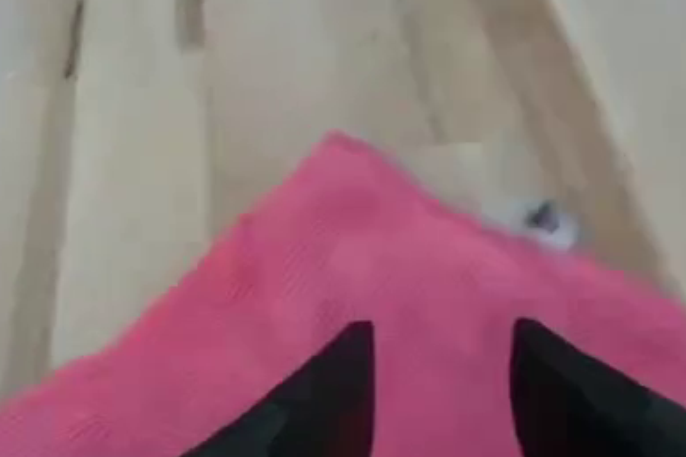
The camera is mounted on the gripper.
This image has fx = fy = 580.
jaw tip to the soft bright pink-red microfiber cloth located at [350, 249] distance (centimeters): 7
